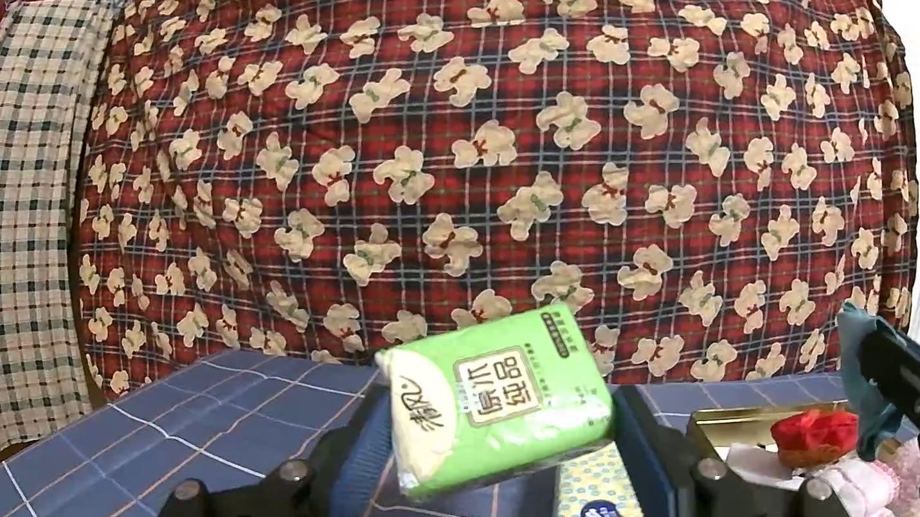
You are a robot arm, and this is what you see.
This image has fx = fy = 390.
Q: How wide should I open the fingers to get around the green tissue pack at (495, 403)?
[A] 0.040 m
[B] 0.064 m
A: B
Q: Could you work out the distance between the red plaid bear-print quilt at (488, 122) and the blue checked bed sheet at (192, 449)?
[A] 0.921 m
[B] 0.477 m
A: B
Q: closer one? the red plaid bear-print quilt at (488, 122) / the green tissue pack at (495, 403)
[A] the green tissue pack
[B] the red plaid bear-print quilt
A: A
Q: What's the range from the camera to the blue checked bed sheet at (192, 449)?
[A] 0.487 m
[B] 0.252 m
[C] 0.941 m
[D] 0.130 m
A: B
